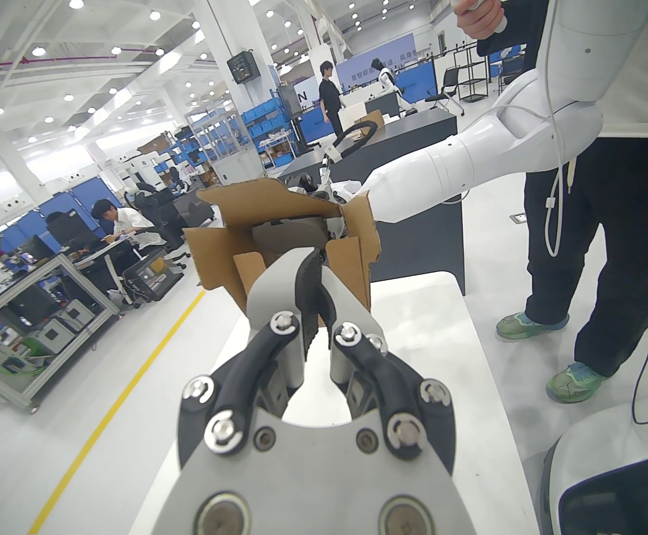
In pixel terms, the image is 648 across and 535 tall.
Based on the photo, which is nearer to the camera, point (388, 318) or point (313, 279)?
point (313, 279)

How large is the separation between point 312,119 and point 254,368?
7.282 meters

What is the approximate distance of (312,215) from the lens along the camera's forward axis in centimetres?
17.2

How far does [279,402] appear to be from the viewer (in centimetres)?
8.7

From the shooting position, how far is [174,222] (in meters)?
3.880

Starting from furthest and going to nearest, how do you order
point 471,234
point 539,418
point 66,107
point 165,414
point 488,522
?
1. point 66,107
2. point 471,234
3. point 165,414
4. point 539,418
5. point 488,522

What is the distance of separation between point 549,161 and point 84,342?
373.6 centimetres

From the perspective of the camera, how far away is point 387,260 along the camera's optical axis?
1246mm

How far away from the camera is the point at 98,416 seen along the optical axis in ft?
5.108

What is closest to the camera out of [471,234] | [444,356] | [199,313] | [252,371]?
[252,371]

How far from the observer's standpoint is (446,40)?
495.3 cm

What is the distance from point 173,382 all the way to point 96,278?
1.915 metres

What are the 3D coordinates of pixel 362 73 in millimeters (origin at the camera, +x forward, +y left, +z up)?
(5579, -1114, 4720)

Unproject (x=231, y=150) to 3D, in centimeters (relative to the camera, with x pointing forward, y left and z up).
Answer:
(554.4, 197.9, 280.5)

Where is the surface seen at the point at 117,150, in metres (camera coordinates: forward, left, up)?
(5.370, 4.646, 2.807)

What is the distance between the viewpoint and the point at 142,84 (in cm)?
525.9

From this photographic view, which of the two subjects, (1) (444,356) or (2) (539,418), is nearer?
(1) (444,356)

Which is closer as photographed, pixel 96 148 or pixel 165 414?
pixel 165 414

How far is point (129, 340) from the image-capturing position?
7.294ft

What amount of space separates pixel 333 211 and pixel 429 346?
0.378 meters

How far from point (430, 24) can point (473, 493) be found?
801.2 cm

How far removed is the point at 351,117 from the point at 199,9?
5007 mm

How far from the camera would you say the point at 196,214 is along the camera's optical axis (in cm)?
425.9
